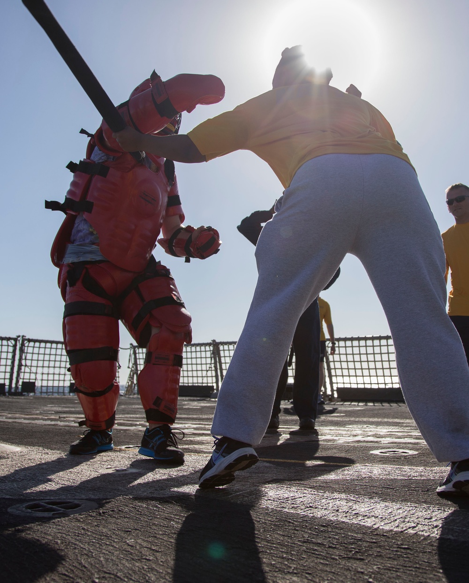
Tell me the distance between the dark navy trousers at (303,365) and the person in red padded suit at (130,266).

Approx. 4.9ft.

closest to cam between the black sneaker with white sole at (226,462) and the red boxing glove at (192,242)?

The black sneaker with white sole.

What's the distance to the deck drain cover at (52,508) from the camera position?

Approx. 7.0ft.

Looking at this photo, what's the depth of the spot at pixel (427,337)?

Approx. 7.3ft.

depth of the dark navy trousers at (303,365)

Approx. 14.2ft.

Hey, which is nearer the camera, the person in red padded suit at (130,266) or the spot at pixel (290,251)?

The spot at pixel (290,251).

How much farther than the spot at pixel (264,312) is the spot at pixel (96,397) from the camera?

Approx. 2.8ft.

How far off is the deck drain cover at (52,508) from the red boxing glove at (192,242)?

Approx. 5.8ft.

